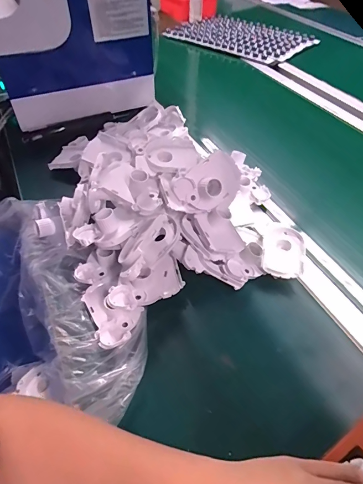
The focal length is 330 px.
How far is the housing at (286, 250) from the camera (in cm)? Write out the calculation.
Edges: (282, 224), (282, 279)
Real size ≈ 8.5 cm
Size in pixels = 279 - 224 = 55 px
Distance from the camera = focal length · real size / size in pixels = 330 · 8.5 / 55 = 51.0 cm
